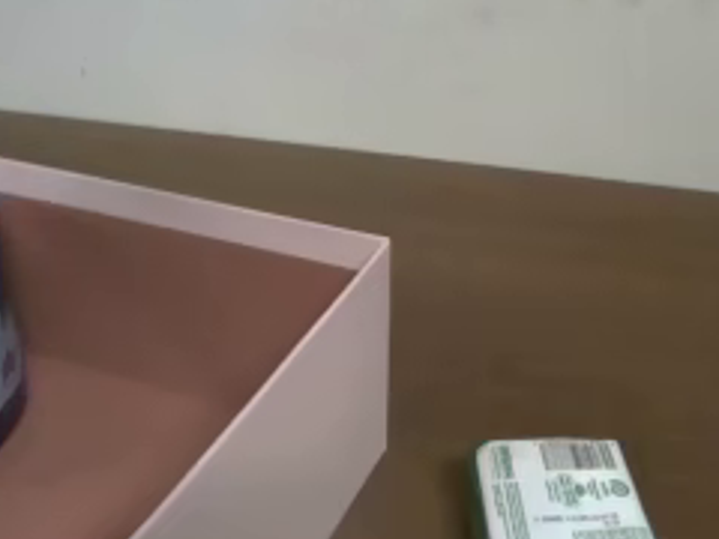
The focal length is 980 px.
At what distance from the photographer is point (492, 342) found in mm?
450

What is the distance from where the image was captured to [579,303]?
48.0 cm

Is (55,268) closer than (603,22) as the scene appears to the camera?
Yes

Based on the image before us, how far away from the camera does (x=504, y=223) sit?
1.831 ft

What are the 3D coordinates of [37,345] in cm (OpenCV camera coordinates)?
(-13.1, 3.1, 42.0)

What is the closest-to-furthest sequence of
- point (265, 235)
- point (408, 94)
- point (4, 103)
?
point (265, 235)
point (408, 94)
point (4, 103)

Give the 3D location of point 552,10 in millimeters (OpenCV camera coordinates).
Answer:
(118, -157, 576)

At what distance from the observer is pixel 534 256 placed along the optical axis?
0.525 m

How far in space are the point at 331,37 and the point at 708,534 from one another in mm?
397

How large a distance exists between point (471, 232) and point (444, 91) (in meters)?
0.115

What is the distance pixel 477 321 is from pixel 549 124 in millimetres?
197

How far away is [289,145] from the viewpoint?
66.0 centimetres

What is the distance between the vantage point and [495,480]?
32.5 cm

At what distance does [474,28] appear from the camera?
0.593 metres

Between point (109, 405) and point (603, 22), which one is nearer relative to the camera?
point (109, 405)

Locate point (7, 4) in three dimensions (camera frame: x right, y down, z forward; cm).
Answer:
(-22.9, -17.5, 66.7)

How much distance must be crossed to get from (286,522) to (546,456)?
95mm

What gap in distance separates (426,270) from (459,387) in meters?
0.105

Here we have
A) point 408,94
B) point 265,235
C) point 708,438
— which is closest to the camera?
point 265,235

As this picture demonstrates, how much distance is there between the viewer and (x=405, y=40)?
0.608 metres

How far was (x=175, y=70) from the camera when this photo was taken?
2.165 ft

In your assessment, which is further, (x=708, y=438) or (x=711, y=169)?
(x=711, y=169)

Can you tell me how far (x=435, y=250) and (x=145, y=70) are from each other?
0.258 meters
